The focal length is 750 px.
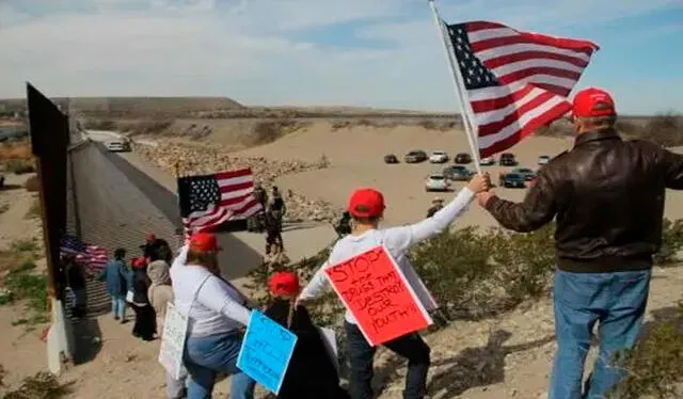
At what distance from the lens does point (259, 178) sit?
50062mm

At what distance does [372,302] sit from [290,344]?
0.56m

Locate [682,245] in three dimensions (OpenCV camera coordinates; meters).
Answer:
(4.46, 0.61, 9.87)

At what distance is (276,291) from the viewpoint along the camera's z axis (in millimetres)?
4754

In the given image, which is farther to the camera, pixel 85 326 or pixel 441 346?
pixel 85 326

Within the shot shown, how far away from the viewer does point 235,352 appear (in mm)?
5023

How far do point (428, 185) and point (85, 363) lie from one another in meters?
34.2

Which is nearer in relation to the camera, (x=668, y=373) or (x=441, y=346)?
(x=668, y=373)

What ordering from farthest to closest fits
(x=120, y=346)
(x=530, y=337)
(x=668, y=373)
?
(x=120, y=346), (x=530, y=337), (x=668, y=373)

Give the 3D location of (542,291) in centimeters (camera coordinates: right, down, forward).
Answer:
(221, 101, 828)

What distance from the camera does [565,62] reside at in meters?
5.60

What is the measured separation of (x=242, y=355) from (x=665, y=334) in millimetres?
2484

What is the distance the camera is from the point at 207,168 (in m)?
57.7

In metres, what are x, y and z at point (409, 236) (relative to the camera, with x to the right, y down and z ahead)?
(0.41, 0.22, 4.51)

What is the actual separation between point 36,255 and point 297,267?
1107 cm

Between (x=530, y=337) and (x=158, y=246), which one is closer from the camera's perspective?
(x=530, y=337)

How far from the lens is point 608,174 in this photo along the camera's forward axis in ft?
11.9

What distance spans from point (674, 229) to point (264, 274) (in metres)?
6.14

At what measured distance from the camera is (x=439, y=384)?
5.94m

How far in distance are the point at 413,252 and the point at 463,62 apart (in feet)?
12.8

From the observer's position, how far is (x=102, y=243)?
1798cm

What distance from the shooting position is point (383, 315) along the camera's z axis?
4.57 meters

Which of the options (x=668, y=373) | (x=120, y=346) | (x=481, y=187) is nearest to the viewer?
(x=668, y=373)
